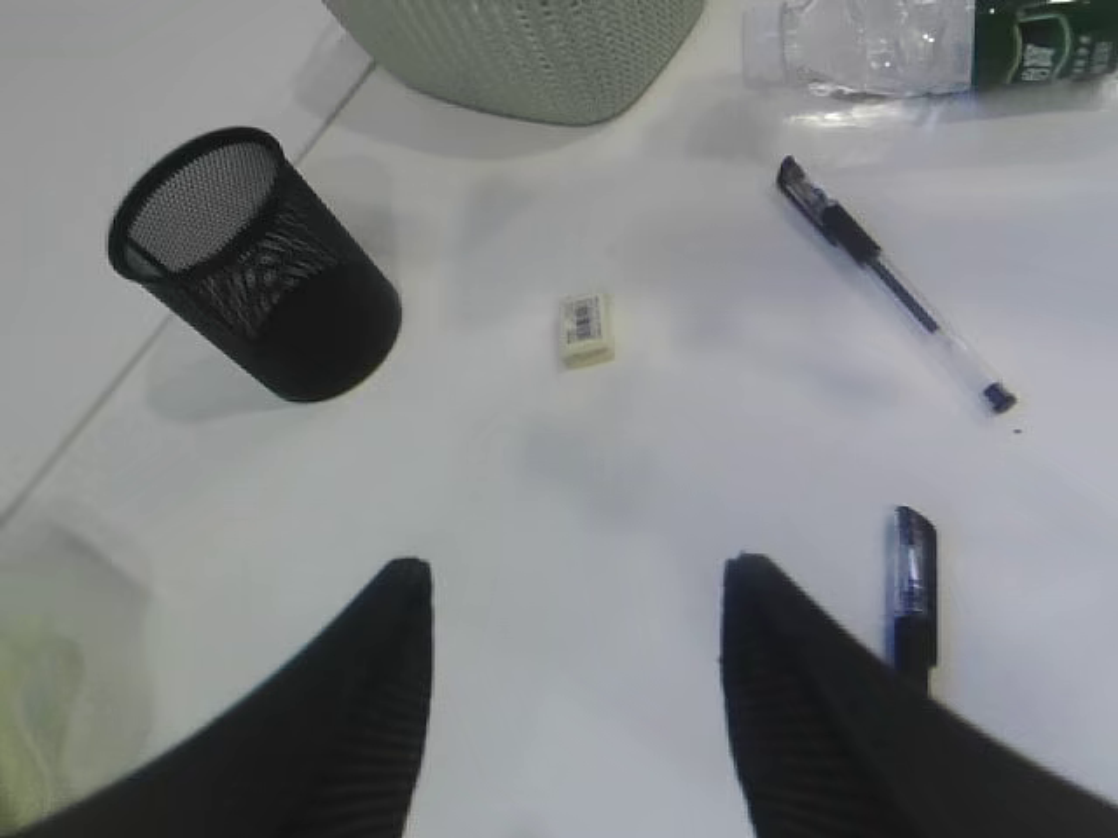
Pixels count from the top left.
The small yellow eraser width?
0.9 in
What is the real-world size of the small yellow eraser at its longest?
1.3 in
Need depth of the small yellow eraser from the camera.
14.8 in
